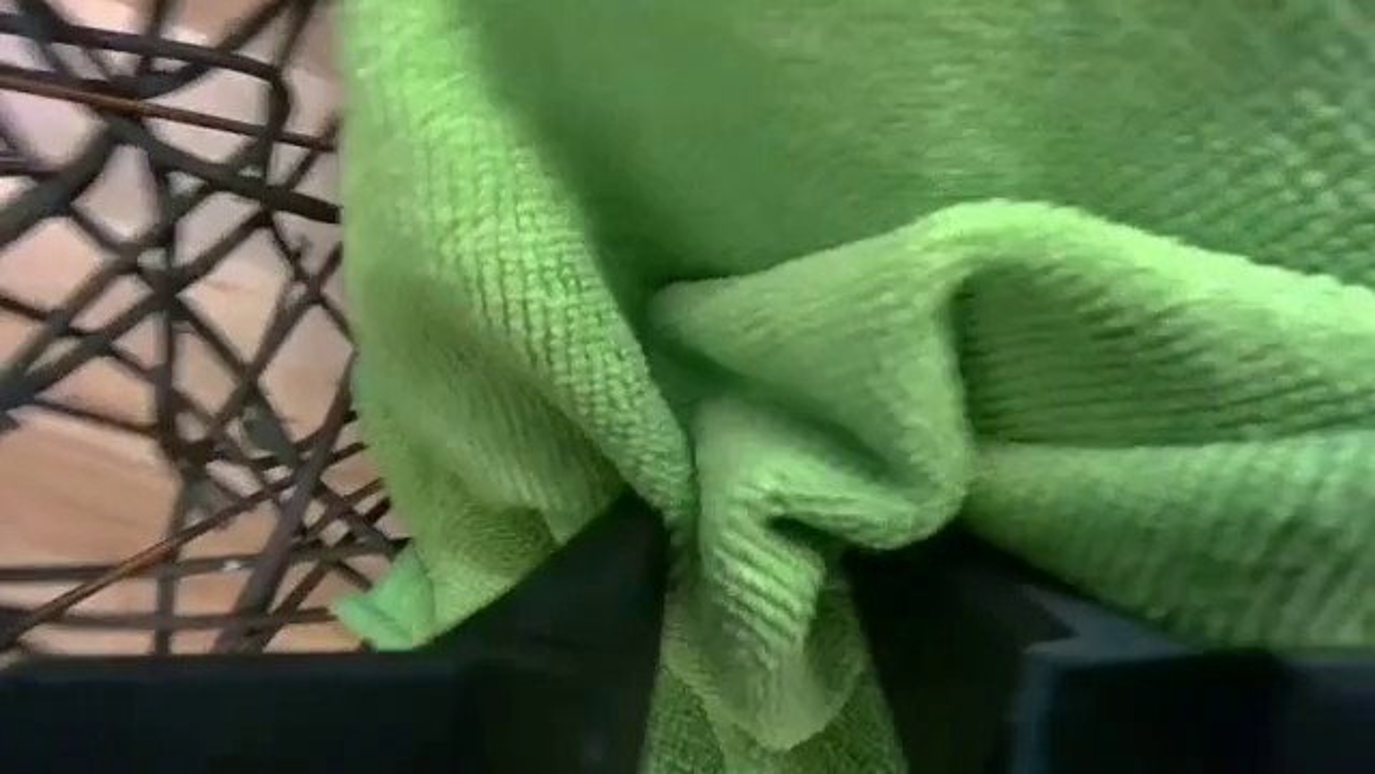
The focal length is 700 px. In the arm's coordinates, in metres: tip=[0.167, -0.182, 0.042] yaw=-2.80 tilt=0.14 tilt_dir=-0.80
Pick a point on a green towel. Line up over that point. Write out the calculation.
Green towel: pixel (862, 269)
Spot straight below the gripper: (768, 504)
Offset right in the picture ≈ 0.007 m
Offset up in the picture ≈ 0.039 m
Picture right, in the arm's axes = (cos(yaw), sin(yaw)) = (cos(-2.80), sin(-2.80)) = (-0.942, -0.335)
Picture up, in the arm's axes = (-sin(yaw), cos(yaw)) = (0.335, -0.942)
Move = offset right · picture right + offset up · picture up = 0.007 · (-0.942, -0.335) + 0.039 · (0.335, -0.942) = (0.006, -0.039) m
Goal = tip + move = (0.167, -0.182) + (0.006, -0.039) = (0.173, -0.221) m
Distance to move = √(0.006² + (-0.039)²) = 0.039 m
Lined up already (within 0.02 m)? 0.039 ≥ 0.02, so no
